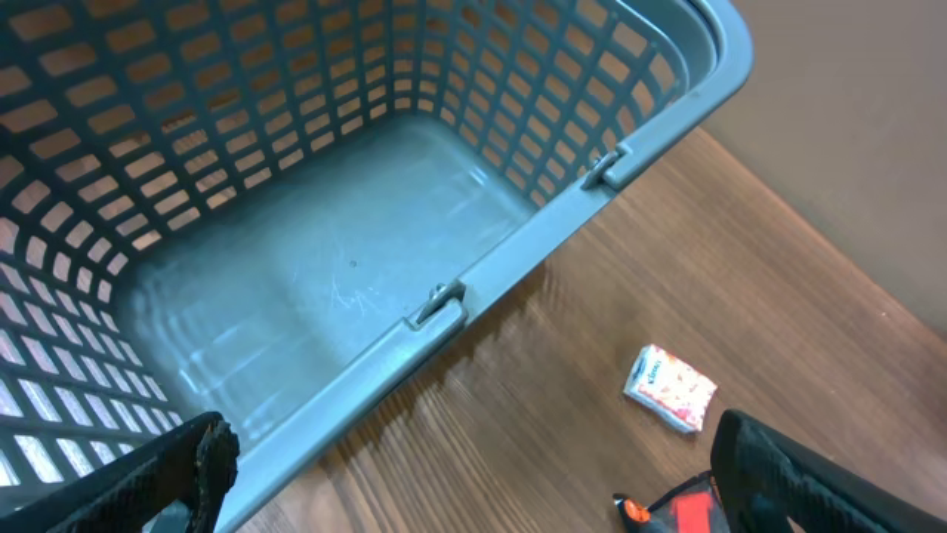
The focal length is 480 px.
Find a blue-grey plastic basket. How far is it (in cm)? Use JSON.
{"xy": [301, 169], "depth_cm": 47.1}
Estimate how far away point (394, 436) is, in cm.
41.1
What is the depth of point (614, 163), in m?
0.211
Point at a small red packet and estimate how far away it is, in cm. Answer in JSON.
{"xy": [669, 387], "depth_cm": 43.5}
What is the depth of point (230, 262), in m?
0.427
